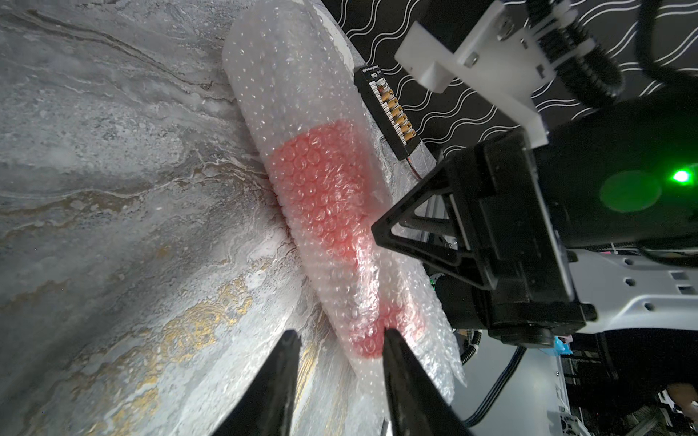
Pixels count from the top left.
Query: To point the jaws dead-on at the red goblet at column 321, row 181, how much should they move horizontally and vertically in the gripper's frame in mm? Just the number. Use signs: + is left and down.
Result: (17, -25)
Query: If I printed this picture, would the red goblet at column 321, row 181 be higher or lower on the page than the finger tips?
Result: higher
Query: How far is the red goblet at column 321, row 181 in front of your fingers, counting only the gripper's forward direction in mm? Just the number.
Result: 106
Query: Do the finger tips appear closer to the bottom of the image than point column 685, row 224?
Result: yes
